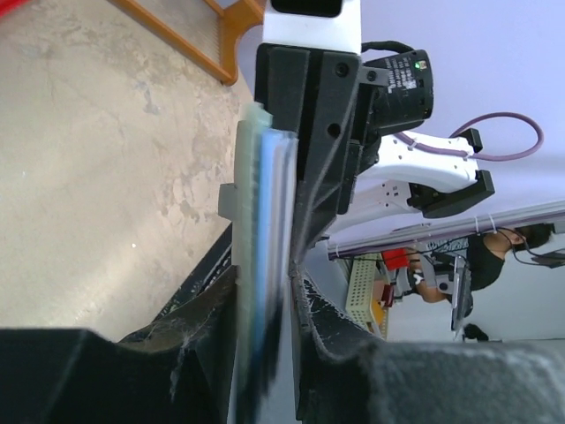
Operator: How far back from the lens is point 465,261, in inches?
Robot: Approximately 35.5 inches.
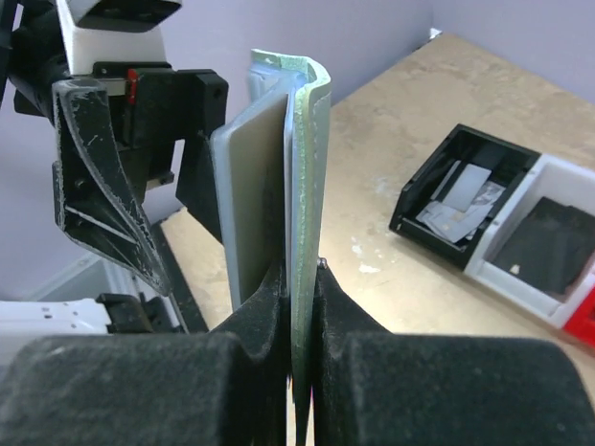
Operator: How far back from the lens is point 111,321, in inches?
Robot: Approximately 17.8 inches.
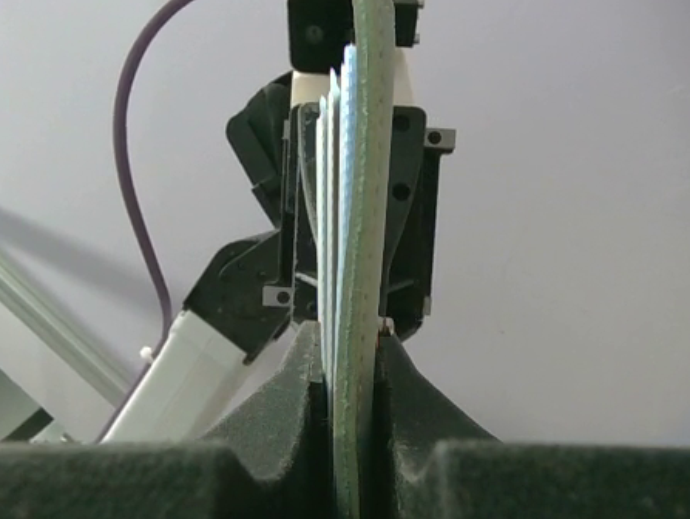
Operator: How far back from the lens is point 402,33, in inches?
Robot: Approximately 11.3 inches.
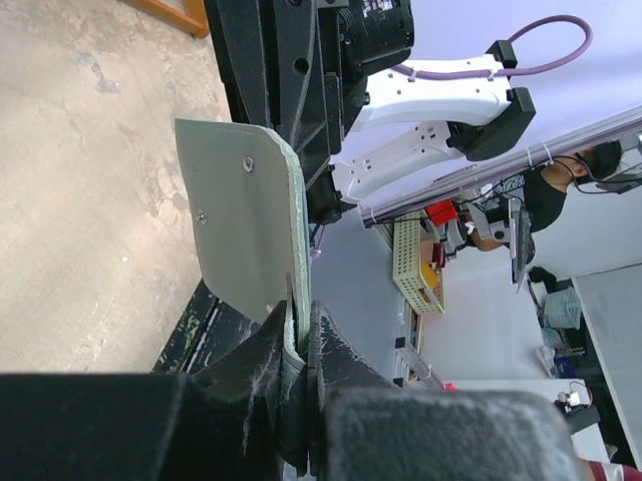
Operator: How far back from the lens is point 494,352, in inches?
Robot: Approximately 114.2 inches.
